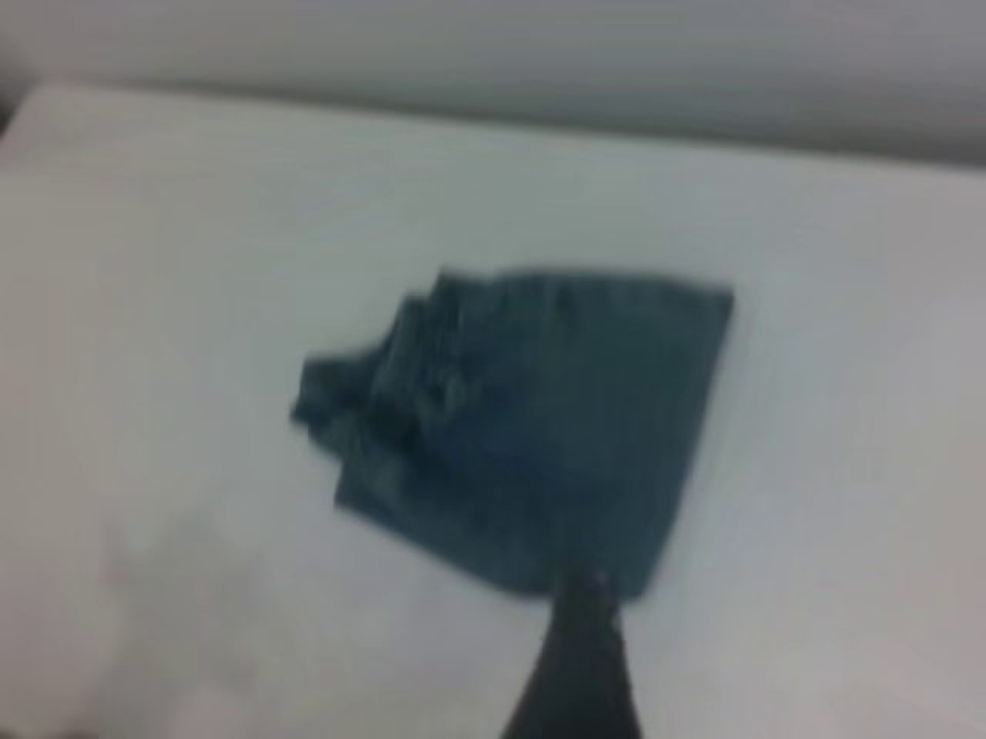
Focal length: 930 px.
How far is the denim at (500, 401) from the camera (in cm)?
69.0
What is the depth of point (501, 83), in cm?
84.1
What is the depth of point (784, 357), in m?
0.623
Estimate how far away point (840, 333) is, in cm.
61.6
